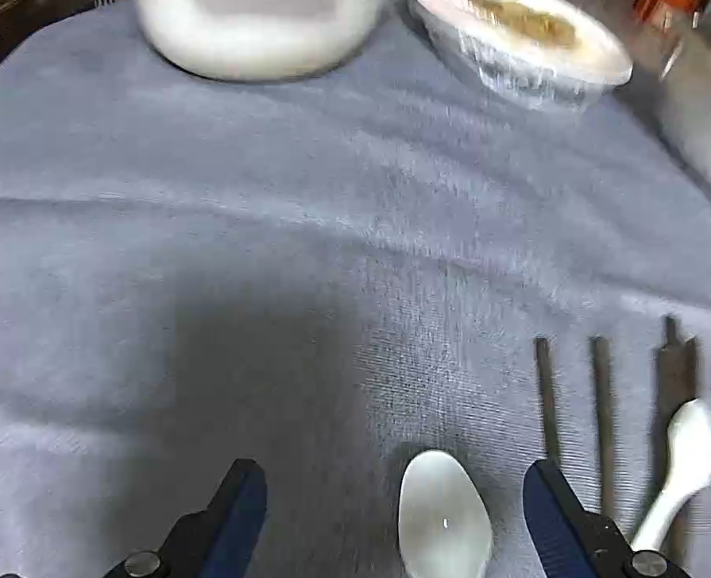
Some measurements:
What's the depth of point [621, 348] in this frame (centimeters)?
19.0 centimeters from the camera.

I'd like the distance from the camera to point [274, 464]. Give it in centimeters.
Looks like 14.2 centimeters.

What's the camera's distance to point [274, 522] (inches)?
Approximately 5.2 inches.

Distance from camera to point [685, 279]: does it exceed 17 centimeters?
yes

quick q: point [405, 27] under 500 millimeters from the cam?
yes

